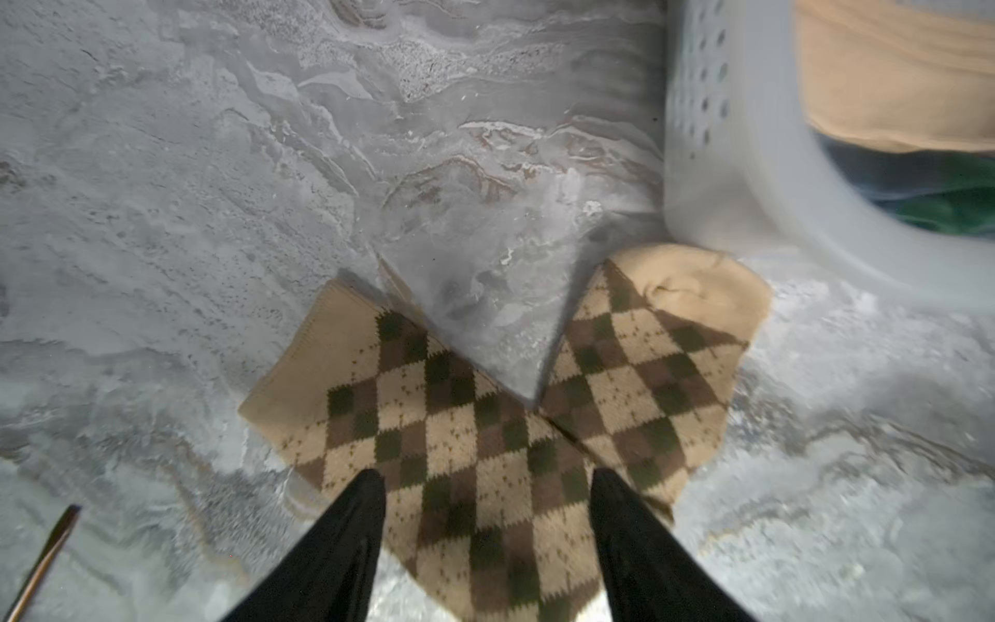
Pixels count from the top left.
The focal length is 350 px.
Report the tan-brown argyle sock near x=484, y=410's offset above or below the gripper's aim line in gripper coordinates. Down 24mm.
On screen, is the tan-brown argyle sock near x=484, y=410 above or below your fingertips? Above.
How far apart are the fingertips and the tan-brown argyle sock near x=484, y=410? 59mm.
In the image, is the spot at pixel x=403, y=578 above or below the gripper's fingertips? Below.
